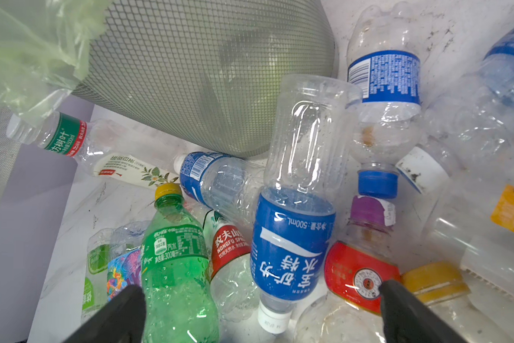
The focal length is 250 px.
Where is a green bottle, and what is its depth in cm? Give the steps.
Position in the image: (182, 315)
Opposite edges: (141, 281), (206, 276)
Size in the image = √((206 - 141)² + (281 - 276)²) = 65 px
Actual size ≈ 5.8 cm
Distance from the camera = focal length · actual size / size in the image = 250 · 5.8 / 65 = 22.3 cm
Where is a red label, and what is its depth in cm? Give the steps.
Position in the image: (356, 273)
Opposite edges: (349, 300), (368, 255)
Size in the image = √((368 - 349)² + (300 - 255)²) = 49 px
Actual size ≈ 3.2 cm
Distance from the camera = focal length · actual size / size in the image = 250 · 3.2 / 49 = 16.3 cm
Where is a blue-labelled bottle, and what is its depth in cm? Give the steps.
Position in the image: (319, 103)
Opposite edges: (268, 331), (324, 77)
Size in the image = √((324 - 268)² + (331 - 77)²) = 260 px
Actual size ≈ 21.0 cm
Distance from the camera = focal length · actual size / size in the image = 250 · 21.0 / 260 = 20.2 cm
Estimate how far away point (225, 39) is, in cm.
17.6
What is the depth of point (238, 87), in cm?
21.0
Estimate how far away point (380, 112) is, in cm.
20.9
